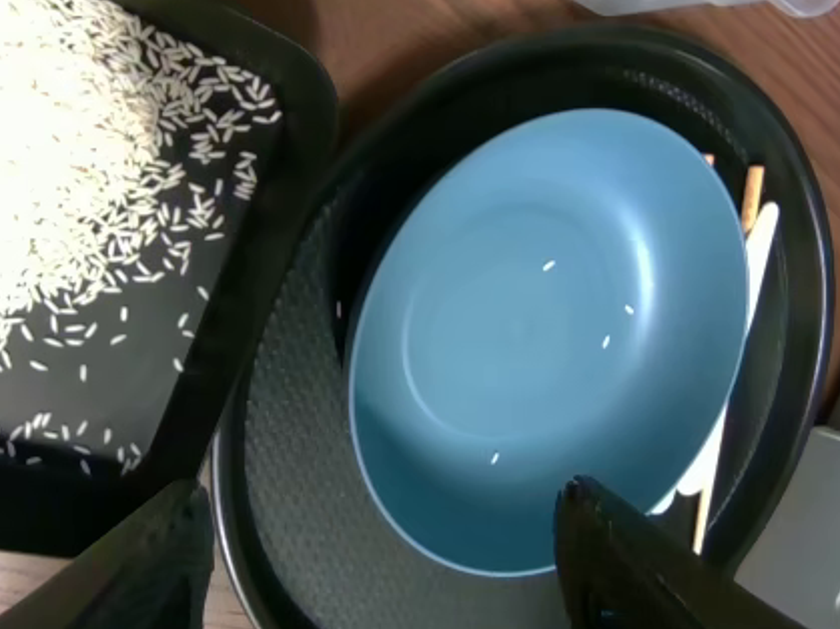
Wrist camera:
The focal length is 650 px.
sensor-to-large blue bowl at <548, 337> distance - 32 centimeters.
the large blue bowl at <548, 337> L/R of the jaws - Right.
